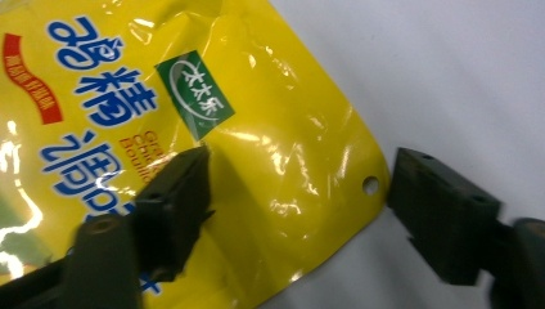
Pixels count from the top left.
Q: Need the farther of the pouch seen at (194, 97) and the surface at (143, 245) from the camera. Answer in a sentence.
A: The farther one is the pouch seen at (194, 97).
Q: Could you check if the surface at (283, 36) is closer to the camera than 20cm? Reply YES or NO.
A: YES.
Q: Does the surface at (165, 285) appear deeper in the image than the surface at (480, 89)? Reply YES or NO.
A: NO.
Q: Estimate the distance from the camera to the surface at (196, 282). Tell me briefly.
A: Around 9.4cm.
Q: What's the distance to the surface at (206, 204) from the camera position? Answer in a sentence.
A: That's 8.2cm.
Q: Are the camera and the surface at (210, 273) more than 6.3cm apart? Reply YES or NO.
A: YES.
Q: The surface at (206, 204) is how far from the pouch seen at (194, 97)? Tell me briefly.
A: roughly 4.4cm
